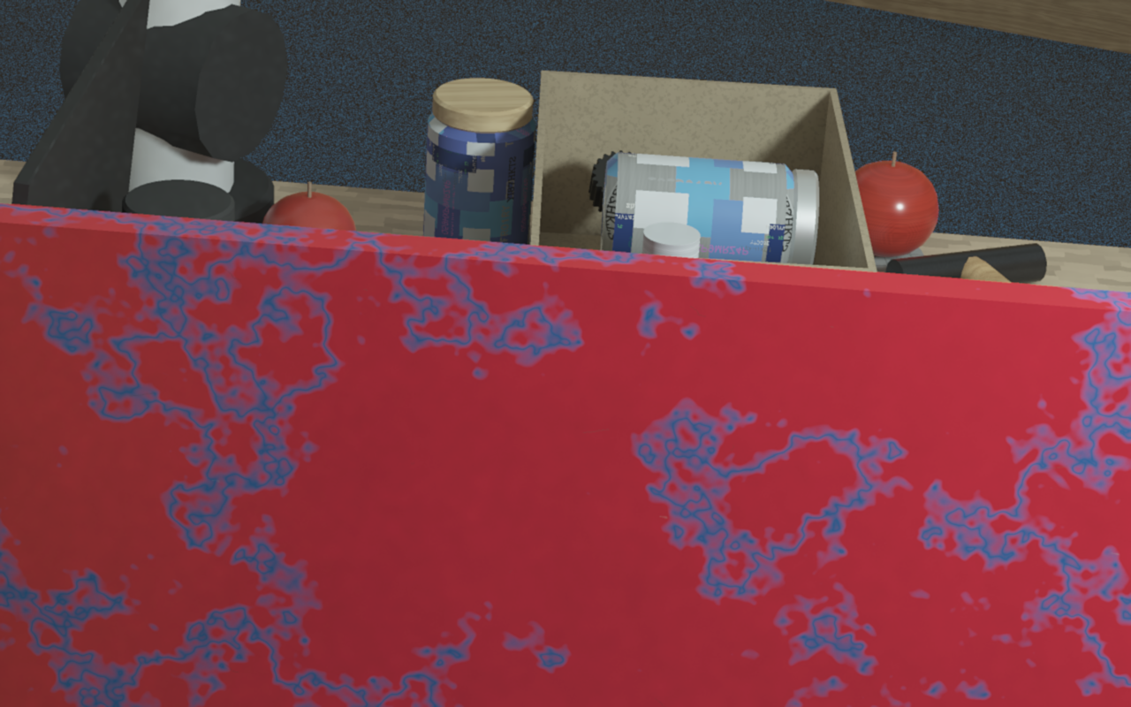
(1) what depth is the jar near column 713, row 205 at
Measure in meters.
Solution: 1.57 meters.
(2) Which one is closer up, the spot at column 962, row 482 or the spot at column 529, row 175?
Solution: The spot at column 962, row 482.
(3) What's the distance to the spot at column 500, row 102 from the camera position? Measure in meters.
Solution: 1.74 meters.
(4) What's the camera's distance to the spot at column 193, row 193? Measure in meters.
Solution: 1.55 meters.
(5) I want to know how far the spot at column 662, row 217 is from the camera. Measure in meters.
Solution: 1.57 meters.
(6) What's the depth of the spot at column 736, row 93 in this frame? Measure in meters.
Solution: 1.79 meters.
(7) Looking at this photo, what's the depth of the spot at column 621, row 156? Measure in meters.
Solution: 1.59 meters.
